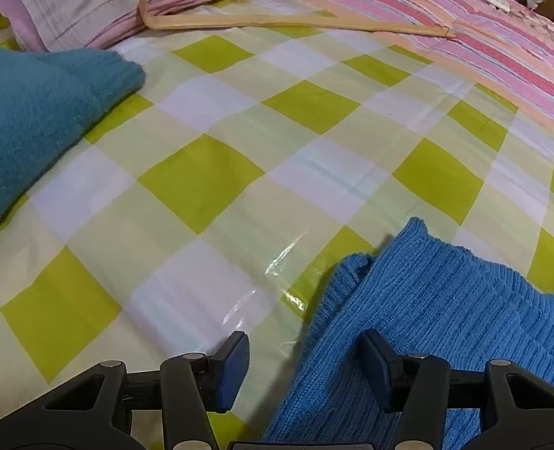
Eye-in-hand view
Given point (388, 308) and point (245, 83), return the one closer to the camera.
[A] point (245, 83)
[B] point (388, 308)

B

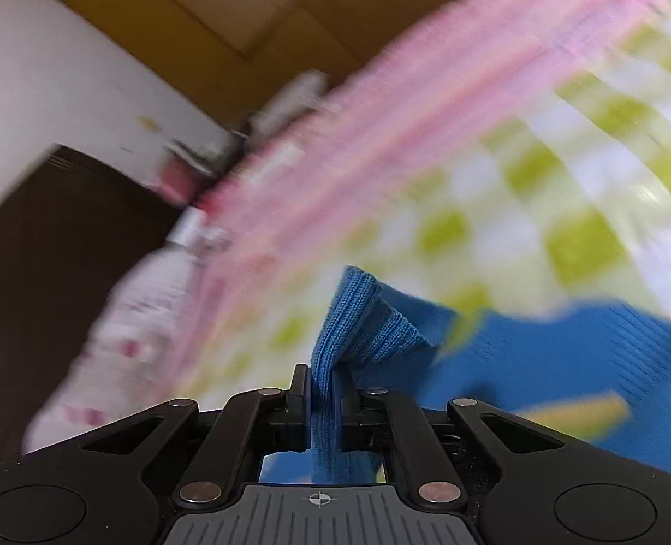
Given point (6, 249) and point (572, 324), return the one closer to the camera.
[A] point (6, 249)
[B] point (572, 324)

B

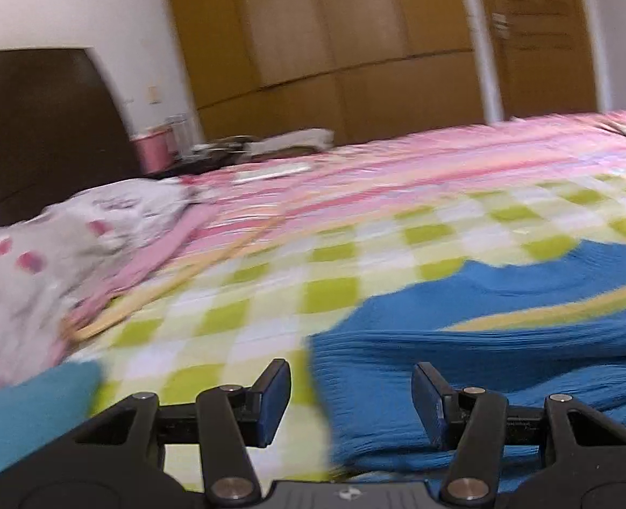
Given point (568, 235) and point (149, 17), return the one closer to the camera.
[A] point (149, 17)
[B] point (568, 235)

B

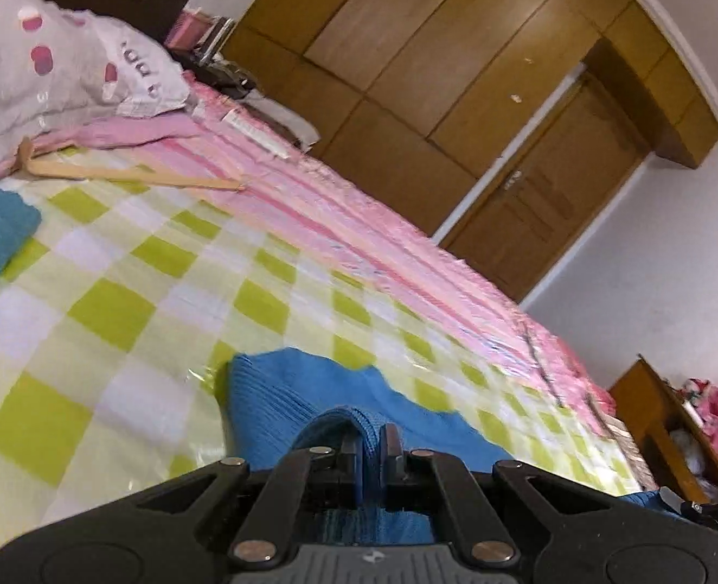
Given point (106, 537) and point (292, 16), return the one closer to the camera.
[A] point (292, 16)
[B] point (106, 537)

B

